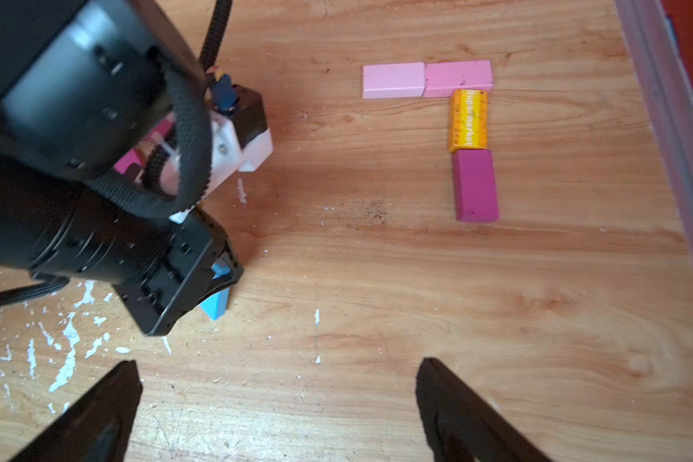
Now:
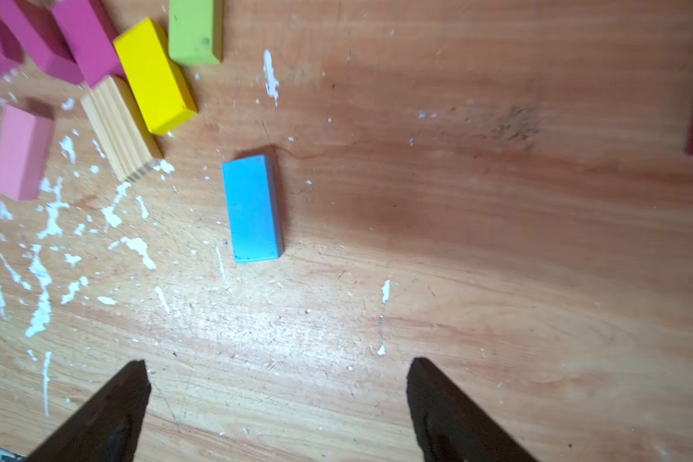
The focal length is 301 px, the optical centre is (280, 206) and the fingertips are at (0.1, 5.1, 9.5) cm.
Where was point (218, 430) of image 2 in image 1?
[204, 449]
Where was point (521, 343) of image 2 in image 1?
[400, 340]
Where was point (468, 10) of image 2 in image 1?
[343, 156]
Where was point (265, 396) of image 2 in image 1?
[240, 411]
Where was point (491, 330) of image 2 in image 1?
[382, 334]
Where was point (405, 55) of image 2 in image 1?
[314, 177]
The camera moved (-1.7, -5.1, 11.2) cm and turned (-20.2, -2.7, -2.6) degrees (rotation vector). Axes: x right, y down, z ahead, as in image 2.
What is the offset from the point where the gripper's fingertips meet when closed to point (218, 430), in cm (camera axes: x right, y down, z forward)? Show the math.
Same point in image 1: (204, 449)
Lens distortion: small
Corrected for the turn = (204, 449) rotated by (20.2, 2.7, 2.6) degrees = (224, 304)
Parallax in y = 304 − 430 = -126 px
Pixels from centre = 304 − 206 = 98 px
Depth = (focal length × move down − pixels from centre × move ahead) ÷ parallax = (301 × (-5.1) − 98 × 11.2) ÷ (-126) = (-1535.1 − 1097.6) ÷ (-126) = -2632.7 ÷ (-126) = 20.9 cm
Right of the camera ≈ -4.3 cm
Down from the camera ≈ 14.5 cm
Offset = (right, down, depth) − fingertips = (-4.3, 14.5, 20.9) − (0.1, 5.1, 9.5) = (-4.4, 9.4, 11.4) cm
If I closed now, would that point be between the fingertips? no
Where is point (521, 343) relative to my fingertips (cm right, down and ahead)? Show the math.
Same point in image 1: (400, 340)
Lens distortion: small
Corrected for the turn = (400, 340) rotated by (20.2, 2.7, 2.6) degrees = (402, 232)
Parallax in x = 402 − 521 = -119 px
Pixels from centre = 402 − 280 = 122 px
Depth = (focal length × move right − pixels from centre × move ahead) ÷ parallax = (301 × (-1.7) − 122 × 11.2) ÷ (-119) = (-511.7 − 1366.4) ÷ (-119) = -1878.1 ÷ (-119) = 15.8 cm
Right of the camera ≈ 12.7 cm
Down from the camera ≈ 6.7 cm
Offset = (right, down, depth) − fingertips = (12.7, 6.7, 15.8) − (0.1, 5.1, 9.5) = (12.6, 1.6, 6.3) cm
If I closed now, would that point be between the fingertips? no
